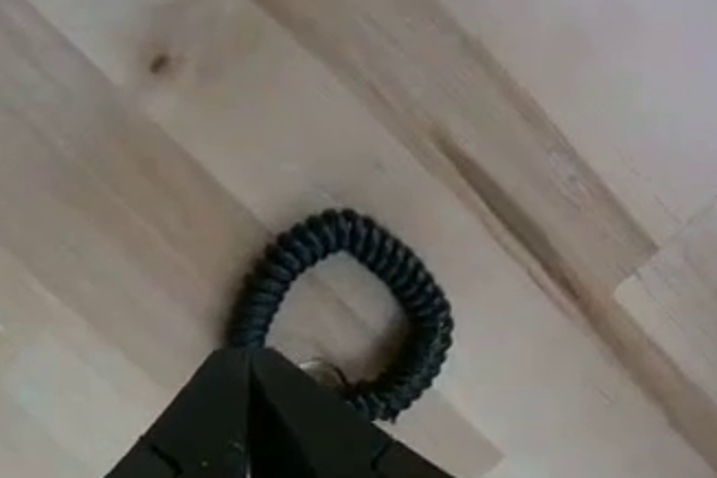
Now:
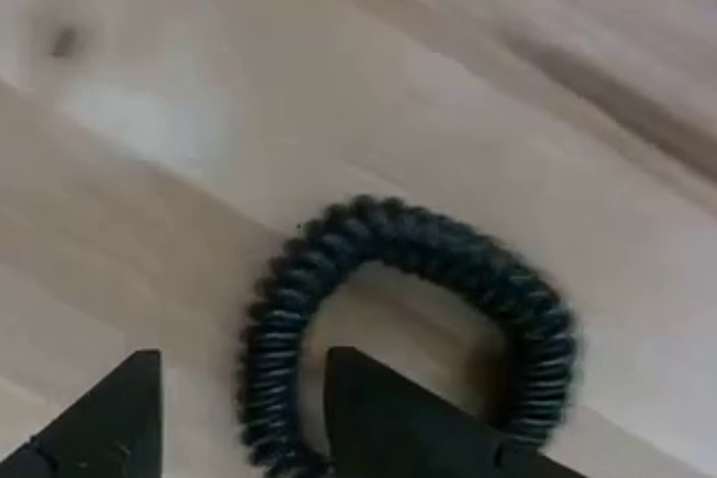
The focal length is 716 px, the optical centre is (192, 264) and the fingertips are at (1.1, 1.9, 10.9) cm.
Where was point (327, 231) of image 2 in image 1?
[309, 230]
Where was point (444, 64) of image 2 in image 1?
[397, 144]
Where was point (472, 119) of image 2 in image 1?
[409, 181]
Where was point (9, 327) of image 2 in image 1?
[61, 251]
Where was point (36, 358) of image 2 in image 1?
[74, 278]
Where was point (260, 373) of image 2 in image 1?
[241, 331]
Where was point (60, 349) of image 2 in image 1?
[94, 275]
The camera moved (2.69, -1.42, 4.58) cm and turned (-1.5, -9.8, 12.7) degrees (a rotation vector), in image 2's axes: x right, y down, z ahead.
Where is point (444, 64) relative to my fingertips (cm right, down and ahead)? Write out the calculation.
Match in image 1: (397, 144)
Lens distortion: small
Corrected for the turn = (397, 144) rotated by (1.5, 9.8, -12.7) degrees = (501, 57)
Shift in x = 501 - 444 = 57 px
Pixels from centre = 501 - 192 = 309 px
Depth = (focal length * move right - pixels from centre * move ahead) / shift = (716 * 2.69 - 309 * 4.58) / 57 = (1926.04 - 1415.22) / 57 = 510.82 / 57 = 9.0 cm
Right of the camera = (x - centre x) * depth / focal length = (444 - 192) * 9.0 / 716 = 3.2 cm
Down from the camera = (y - centre y) * depth / focal length = (64 - 264) * 9.0 / 716 = -2.5 cm
From the fingertips = (right, down, depth) - fingertips = (3.2, -2.5, 9.0) - (1.1, 1.9, 10.9) = (2.1, -4.4, -1.9) cm
Between the fingers? no
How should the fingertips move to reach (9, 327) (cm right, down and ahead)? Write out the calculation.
Match in image 1: (61, 251)
Lens distortion: small
Corrected for the turn = (61, 251) rotated by (1.5, 9.8, -12.7) degrees = (182, 248)
Shift in x = 182 - 9 = 173 px
Pixels from centre = 182 - 192 = -10 px
Depth = (focal length * move right - pixels from centre * move ahead) / shift = (716 * 2.69 - (-10) * 4.58) / 173 = (1926.04 - (-45.8)) / 173 = 1971.84 / 173 = 11.4 cm
Right of the camera = (x - centre x) * depth / focal length = (9 - 192) * 11.4 / 716 = -2.9 cm
Down from the camera = (y - centre y) * depth / focal length = (327 - 264) * 11.4 / 716 = 1.0 cm
From the fingertips = (right, down, depth) - fingertips = (-2.9, 1.0, 11.4) - (1.1, 1.9, 10.9) = (-4.0, -0.9, 0.5) cm
Between the fingers? maybe
